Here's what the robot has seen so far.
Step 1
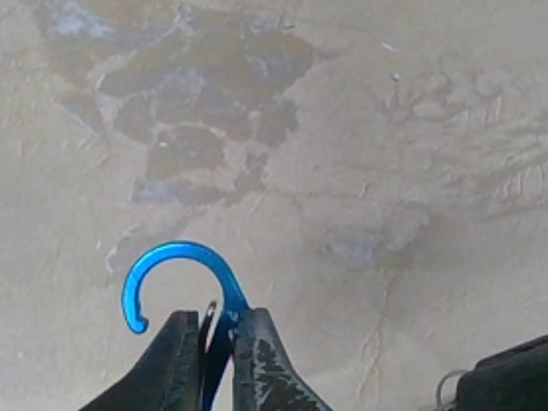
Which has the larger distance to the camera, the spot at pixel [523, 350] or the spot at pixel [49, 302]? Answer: the spot at pixel [49, 302]
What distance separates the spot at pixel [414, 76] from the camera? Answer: about 12 inches
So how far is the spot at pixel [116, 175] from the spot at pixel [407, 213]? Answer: about 4 inches
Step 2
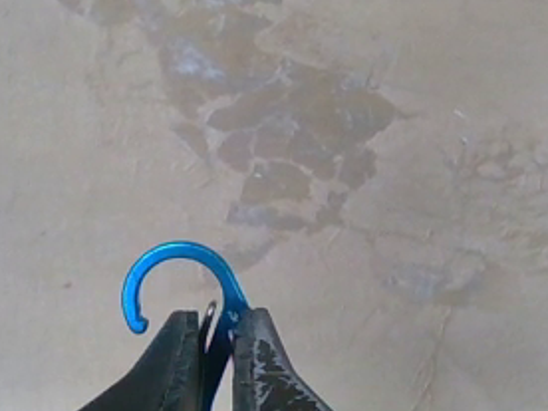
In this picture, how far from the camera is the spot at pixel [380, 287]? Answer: about 13 inches
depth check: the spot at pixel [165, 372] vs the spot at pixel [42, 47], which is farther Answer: the spot at pixel [42, 47]
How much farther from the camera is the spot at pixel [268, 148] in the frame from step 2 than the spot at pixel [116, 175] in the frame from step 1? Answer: 2 inches
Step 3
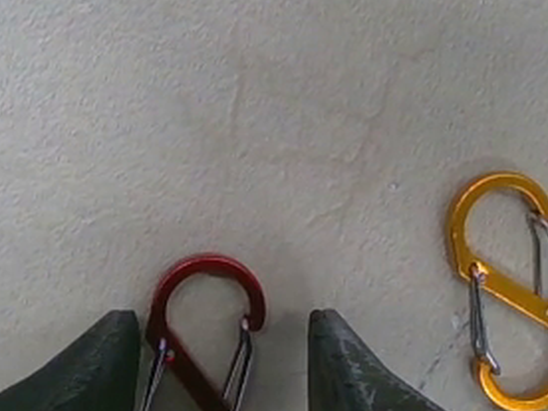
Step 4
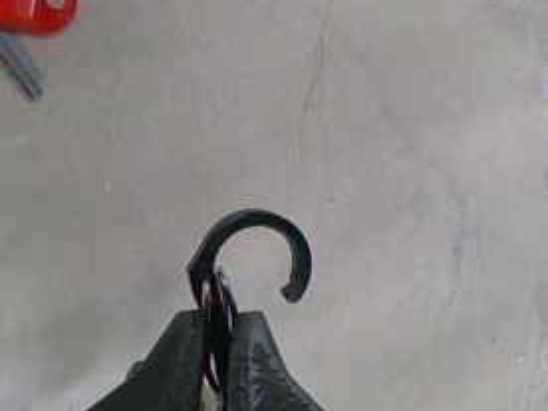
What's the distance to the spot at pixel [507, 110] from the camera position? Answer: about 13 inches
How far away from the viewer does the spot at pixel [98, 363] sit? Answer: about 9 inches
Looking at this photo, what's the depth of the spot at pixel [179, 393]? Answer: about 4 inches
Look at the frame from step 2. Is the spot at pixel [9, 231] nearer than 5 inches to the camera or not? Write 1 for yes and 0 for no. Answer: 0
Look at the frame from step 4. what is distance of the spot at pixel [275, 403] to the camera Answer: about 4 inches
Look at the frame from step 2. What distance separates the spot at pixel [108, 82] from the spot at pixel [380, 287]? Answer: about 6 inches
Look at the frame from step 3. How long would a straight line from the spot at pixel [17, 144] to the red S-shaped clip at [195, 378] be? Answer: about 2 inches
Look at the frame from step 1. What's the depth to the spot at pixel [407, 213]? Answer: about 12 inches
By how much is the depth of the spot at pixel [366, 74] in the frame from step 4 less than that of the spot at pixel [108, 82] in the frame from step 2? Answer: 2 inches
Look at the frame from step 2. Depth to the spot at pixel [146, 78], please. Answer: about 13 inches
